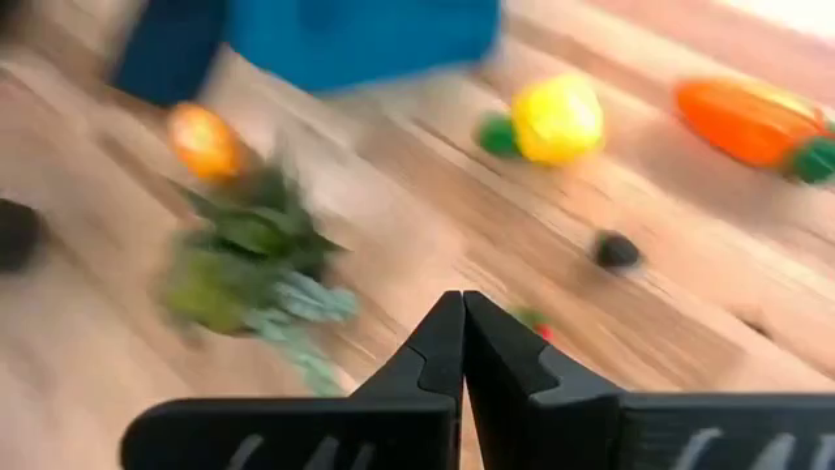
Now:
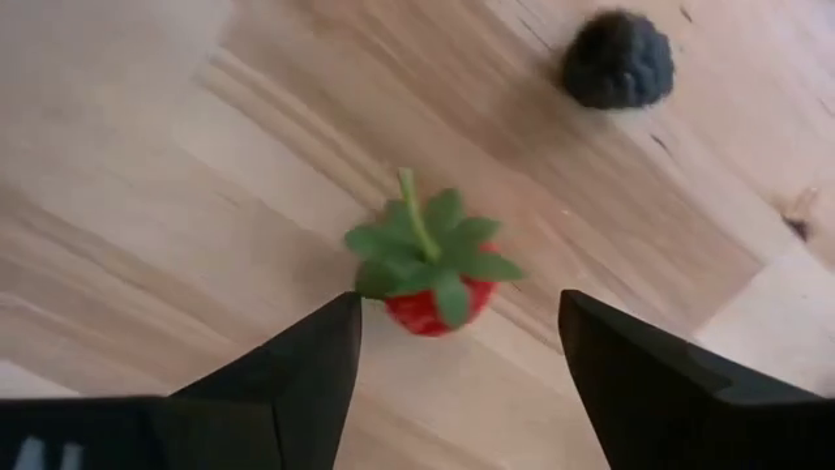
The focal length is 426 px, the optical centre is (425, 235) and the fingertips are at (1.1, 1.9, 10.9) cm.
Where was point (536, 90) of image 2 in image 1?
[586, 264]
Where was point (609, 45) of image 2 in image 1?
[606, 243]
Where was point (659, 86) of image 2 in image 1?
[629, 255]
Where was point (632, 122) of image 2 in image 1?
[630, 272]
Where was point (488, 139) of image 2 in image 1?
[567, 284]
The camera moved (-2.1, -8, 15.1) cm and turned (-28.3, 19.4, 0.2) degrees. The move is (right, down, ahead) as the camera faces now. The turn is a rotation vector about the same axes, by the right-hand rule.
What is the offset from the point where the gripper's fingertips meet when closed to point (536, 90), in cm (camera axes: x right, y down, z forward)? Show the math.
Match in image 1: (586, 264)
Lens distortion: small
Without the rotation = (586, 264) rotated by (28.3, -19.4, -0.2) degrees = (439, 45)
Parallax in x = 439 - 536 = -97 px
Pixels from centre = 439 - 425 = 14 px
Depth = (focal length * move right - pixels from centre * move ahead) / parallax = (426 * (-2.1) - 14 * 15.1) / (-97) = (-894.6 - 211.4) / (-97) = -1106 / (-97) = 11.4 cm
Right of the camera = (x - centre x) * depth / focal length = (536 - 425) * 11.4 / 426 = 3.0 cm
Down from the camera = (y - centre y) * depth / focal length = (90 - 235) * 11.4 / 426 = -3.9 cm
From the fingertips = (right, down, depth) - fingertips = (3.0, -3.9, 11.4) - (1.1, 1.9, 10.9) = (1.9, -5.8, 0.5) cm
If I closed now, would that point be between the fingertips? no
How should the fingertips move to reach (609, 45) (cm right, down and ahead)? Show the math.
Match in image 1: (606, 243)
Lens distortion: small
Without the rotation = (606, 243) rotated by (28.3, -19.4, -0.2) degrees = (460, 23)
Parallax in x = 460 - 609 = -149 px
Pixels from centre = 460 - 425 = 35 px
Depth = (focal length * move right - pixels from centre * move ahead) / parallax = (426 * (-2.1) - 35 * 15.1) / (-149) = (-894.6 - 528.5) / (-149) = -1423.1 / (-149) = 9.6 cm
Right of the camera = (x - centre x) * depth / focal length = (609 - 425) * 9.6 / 426 = 4.1 cm
Down from the camera = (y - centre y) * depth / focal length = (45 - 235) * 9.6 / 426 = -4.3 cm
From the fingertips = (right, down, depth) - fingertips = (4.1, -4.3, 9.6) - (1.1, 1.9, 10.9) = (3.0, -6.2, -1.3) cm
If I closed now, would that point be between the fingertips? no
